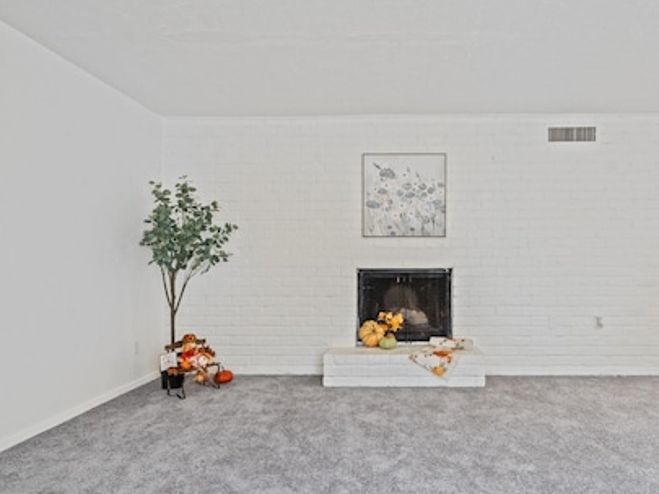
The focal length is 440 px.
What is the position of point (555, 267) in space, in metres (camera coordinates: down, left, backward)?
(0.20, -2.24, -3.97)

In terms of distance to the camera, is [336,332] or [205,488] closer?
[205,488]

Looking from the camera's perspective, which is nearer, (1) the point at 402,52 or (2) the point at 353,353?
(1) the point at 402,52

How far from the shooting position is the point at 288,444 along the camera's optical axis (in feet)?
8.79

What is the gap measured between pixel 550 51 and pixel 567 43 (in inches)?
5.2

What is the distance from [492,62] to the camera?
296cm

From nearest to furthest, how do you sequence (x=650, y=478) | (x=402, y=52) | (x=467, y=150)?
(x=650, y=478), (x=402, y=52), (x=467, y=150)

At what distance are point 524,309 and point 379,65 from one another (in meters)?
2.61

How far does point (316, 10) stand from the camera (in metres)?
2.50

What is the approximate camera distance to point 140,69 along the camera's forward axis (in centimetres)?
352

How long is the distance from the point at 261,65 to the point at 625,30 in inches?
95.2

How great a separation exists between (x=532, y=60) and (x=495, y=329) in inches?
95.5

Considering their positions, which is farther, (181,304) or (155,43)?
(181,304)

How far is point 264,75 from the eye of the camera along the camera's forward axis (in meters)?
3.48

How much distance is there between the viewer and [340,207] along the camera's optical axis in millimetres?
4399

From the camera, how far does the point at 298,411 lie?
129 inches

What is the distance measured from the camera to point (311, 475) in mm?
2260

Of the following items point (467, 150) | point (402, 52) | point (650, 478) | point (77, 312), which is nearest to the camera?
point (650, 478)

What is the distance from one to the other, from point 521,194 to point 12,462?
4245 millimetres

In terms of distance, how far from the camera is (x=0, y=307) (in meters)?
2.93

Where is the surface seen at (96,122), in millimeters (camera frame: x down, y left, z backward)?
(-969, 1769, -3802)

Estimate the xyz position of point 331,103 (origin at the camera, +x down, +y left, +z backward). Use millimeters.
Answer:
(-1292, -53, -4008)

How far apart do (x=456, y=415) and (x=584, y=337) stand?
184 centimetres
